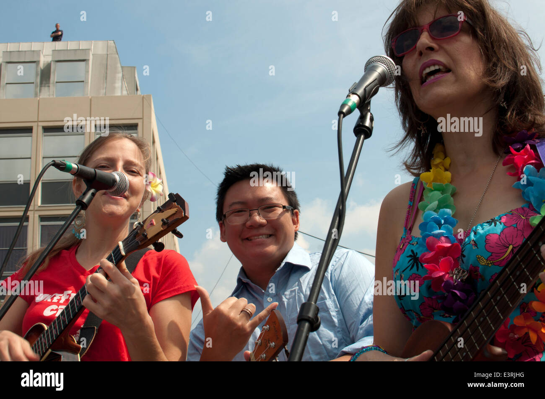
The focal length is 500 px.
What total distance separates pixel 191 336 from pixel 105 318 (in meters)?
1.05

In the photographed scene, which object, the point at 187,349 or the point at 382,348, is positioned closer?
the point at 382,348

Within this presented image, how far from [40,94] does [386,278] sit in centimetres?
2137

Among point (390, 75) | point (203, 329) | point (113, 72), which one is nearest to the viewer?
point (390, 75)

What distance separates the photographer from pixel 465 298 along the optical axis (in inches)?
73.7

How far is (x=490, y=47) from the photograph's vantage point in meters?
2.15

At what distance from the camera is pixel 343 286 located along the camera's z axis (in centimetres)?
299

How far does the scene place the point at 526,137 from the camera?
207 cm

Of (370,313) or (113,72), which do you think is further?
(113,72)

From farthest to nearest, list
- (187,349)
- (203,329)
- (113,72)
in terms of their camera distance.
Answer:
(113,72), (203,329), (187,349)

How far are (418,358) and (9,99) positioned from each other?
21209mm

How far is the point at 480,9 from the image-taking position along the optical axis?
7.11ft

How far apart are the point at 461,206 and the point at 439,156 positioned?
0.34 metres

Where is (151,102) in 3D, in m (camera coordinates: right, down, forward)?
(-4.72, -3.79, 19.41)

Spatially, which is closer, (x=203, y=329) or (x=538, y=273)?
(x=538, y=273)

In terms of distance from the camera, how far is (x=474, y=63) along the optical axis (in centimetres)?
212

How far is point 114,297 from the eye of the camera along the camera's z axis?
2.27 m

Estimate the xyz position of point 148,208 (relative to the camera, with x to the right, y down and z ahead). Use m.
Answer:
(-4.29, 0.32, 17.11)

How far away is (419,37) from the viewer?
2.24m

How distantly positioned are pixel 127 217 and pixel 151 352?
1124mm

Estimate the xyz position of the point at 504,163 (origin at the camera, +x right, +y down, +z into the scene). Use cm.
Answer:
(95, -15, 204)

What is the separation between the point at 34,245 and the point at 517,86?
1691 centimetres
